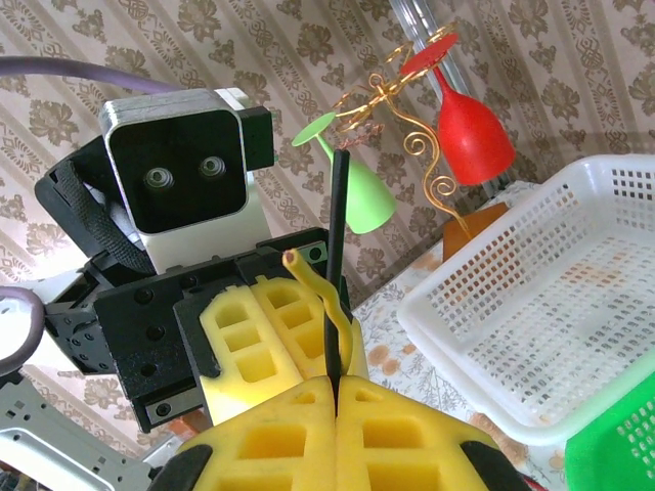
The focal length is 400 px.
Input: i need the depth for the surface at 85,115
Output: 62.6 centimetres.
Input: What's the camera depth reading for the surface at 89,302?
Output: 25.0 centimetres.
Input: Estimate the camera's range to the surface at 568,449.
Output: 28.8 centimetres.
Input: Estimate the camera's range to the surface at 77,124.
Output: 62.6 centimetres.
Input: Is the surface at 60,284 nearer than 46 centimetres to the camera or not?
Output: Yes.
Input: Between the surface at 568,449 and the surface at 77,124, how far is it?
Output: 74.9 centimetres.
